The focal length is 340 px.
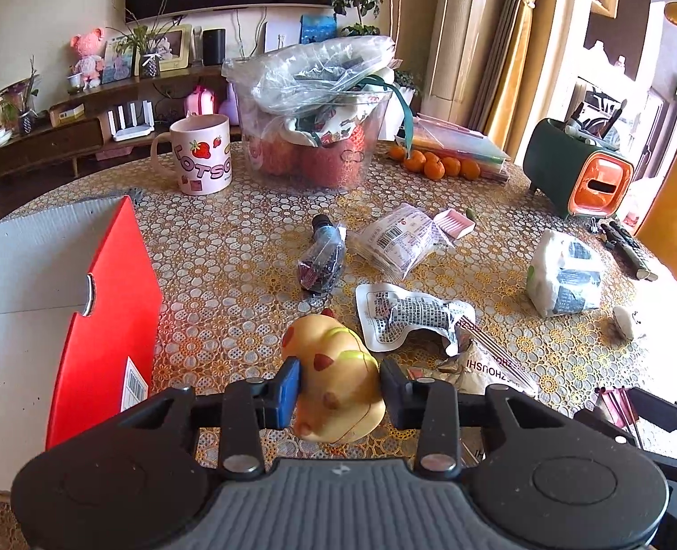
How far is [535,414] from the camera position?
7.5 cm

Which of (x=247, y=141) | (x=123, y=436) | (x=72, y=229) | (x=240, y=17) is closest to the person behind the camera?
(x=123, y=436)

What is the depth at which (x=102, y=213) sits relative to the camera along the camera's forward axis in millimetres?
209

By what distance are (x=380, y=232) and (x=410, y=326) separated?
10.9 centimetres

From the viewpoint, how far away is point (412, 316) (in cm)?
27.3

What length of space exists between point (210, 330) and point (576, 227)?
0.580 m

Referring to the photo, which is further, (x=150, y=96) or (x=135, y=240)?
(x=150, y=96)

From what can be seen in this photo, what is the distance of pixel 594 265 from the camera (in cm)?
31.4

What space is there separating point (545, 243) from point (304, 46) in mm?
370

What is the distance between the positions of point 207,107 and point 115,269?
5.233ft

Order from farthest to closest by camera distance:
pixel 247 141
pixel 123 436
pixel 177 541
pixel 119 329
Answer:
1. pixel 247 141
2. pixel 119 329
3. pixel 123 436
4. pixel 177 541

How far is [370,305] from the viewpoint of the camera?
291 mm

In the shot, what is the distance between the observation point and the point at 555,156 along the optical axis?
0.458 metres

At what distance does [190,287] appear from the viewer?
29.7 cm

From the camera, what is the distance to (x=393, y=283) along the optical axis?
0.326 m

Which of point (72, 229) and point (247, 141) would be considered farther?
point (247, 141)

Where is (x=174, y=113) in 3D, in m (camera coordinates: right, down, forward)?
(-0.945, -0.938, 1.616)

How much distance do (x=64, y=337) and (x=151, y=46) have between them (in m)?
1.795

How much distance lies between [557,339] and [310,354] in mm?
279

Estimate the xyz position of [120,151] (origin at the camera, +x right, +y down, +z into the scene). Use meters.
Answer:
(-1.266, -0.729, 1.559)

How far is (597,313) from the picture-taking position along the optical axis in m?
0.321

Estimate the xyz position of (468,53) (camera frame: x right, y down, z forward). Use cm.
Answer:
(65.1, -111.7, 133.0)
